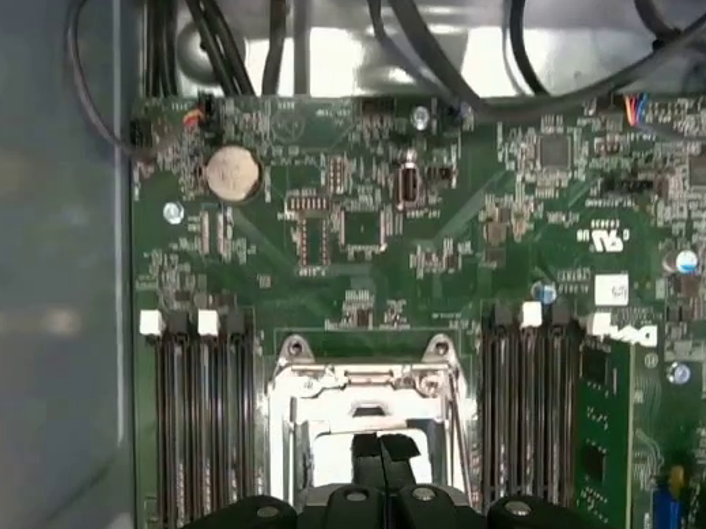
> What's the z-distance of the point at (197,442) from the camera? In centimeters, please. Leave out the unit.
20.6
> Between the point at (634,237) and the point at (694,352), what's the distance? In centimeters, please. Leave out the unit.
5.1
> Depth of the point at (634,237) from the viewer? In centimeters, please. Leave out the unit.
20.8
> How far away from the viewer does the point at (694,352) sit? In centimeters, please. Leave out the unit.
21.0
